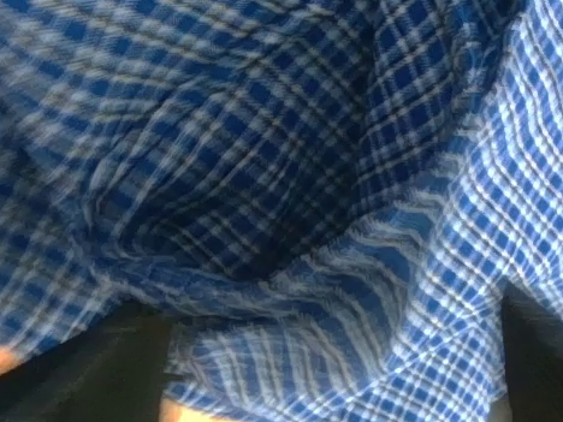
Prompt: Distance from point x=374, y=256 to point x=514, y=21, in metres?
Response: ~0.056 metres

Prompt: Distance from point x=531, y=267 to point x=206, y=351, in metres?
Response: ~0.096 metres

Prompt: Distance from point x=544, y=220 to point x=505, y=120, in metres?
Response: ~0.041 metres

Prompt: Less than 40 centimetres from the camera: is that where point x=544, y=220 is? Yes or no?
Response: Yes

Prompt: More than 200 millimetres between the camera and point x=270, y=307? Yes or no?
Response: No

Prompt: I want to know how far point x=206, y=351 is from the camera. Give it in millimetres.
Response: ~152 millimetres

